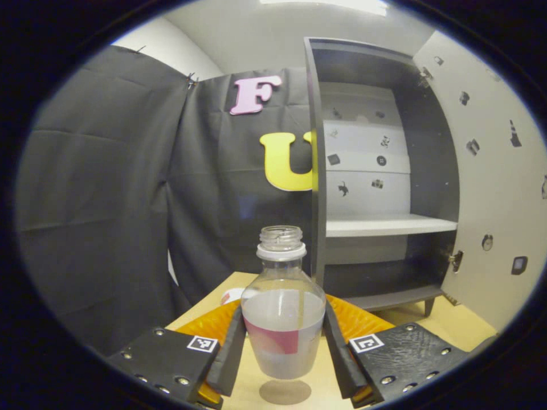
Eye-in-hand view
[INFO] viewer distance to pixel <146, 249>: 0.73 metres.
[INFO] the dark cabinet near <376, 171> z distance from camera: 0.58 metres.
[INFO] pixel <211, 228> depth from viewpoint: 0.88 metres.
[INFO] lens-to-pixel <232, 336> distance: 0.08 metres.
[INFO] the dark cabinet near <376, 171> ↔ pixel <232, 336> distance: 0.68 metres.
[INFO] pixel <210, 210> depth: 0.88 metres.
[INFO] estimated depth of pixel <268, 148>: 0.85 metres.
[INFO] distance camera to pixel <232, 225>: 0.87 metres.
